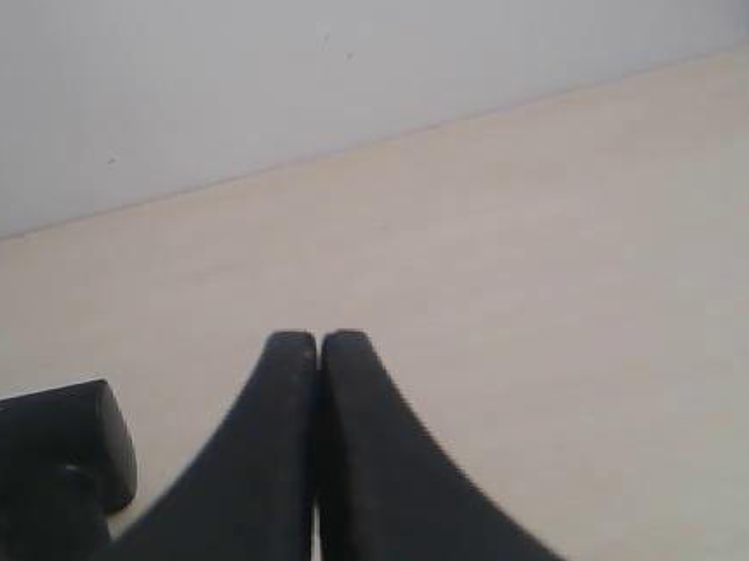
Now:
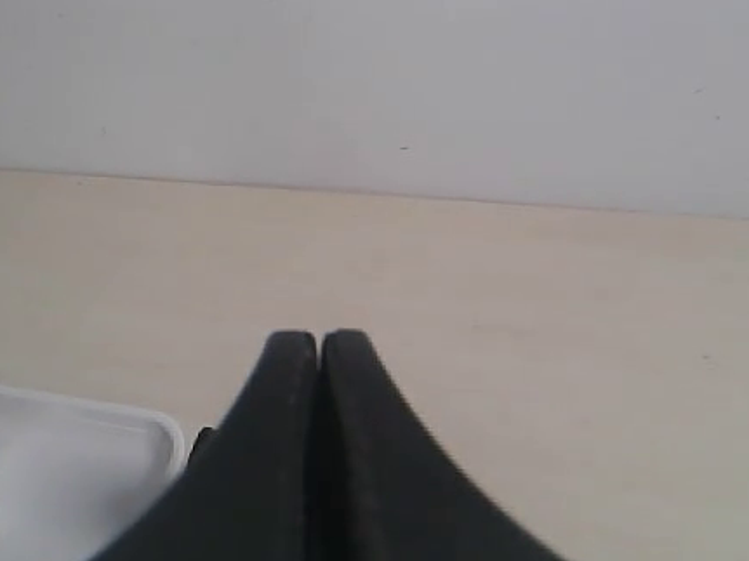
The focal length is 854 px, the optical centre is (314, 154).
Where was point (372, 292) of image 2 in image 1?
[99, 300]
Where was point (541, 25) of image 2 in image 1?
[181, 26]
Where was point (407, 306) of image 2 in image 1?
[132, 299]
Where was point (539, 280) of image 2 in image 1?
[246, 241]
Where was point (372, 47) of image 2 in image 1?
[44, 88]
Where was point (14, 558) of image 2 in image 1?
out of view
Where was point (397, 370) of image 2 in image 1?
[127, 348]
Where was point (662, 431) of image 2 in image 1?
[355, 305]
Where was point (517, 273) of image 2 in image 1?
[226, 243]
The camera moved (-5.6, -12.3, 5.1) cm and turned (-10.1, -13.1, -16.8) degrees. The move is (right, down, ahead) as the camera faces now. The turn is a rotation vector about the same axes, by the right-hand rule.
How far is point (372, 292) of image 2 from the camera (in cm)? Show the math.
Match in image 1: (99, 300)
Lens distortion: small
Corrected for the turn = (99, 300) rotated by (10.1, 13.1, 16.8) degrees = (288, 110)
Shift in y = 110 − 292 = -182 px
Pixels from centre = 110 − 154 = -44 px
Depth = (focal length × move down − pixels from centre × move ahead) ÷ shift = (854 × (-12.3) − (-44) × 5.1) ÷ (-182) = (-10504.2 − (-224.4)) ÷ (-182) = -10279.8 ÷ (-182) = 56.5 cm
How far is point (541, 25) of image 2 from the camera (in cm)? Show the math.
Match in image 1: (181, 26)
Lens distortion: small
Corrected for the turn = (181, 26) rotated by (10.1, 13.1, 16.8) degrees = (441, -137)
Shift in y = -137 − 25 = -162 px
Pixels from centre = -137 − 154 = -291 px
Depth = (focal length × move down − pixels from centre × move ahead) ÷ shift = (854 × (-12.3) − (-291) × 5.1) ÷ (-162) = (-10504.2 − (-1484.1)) ÷ (-162) = -9020.1 ÷ (-162) = 55.7 cm
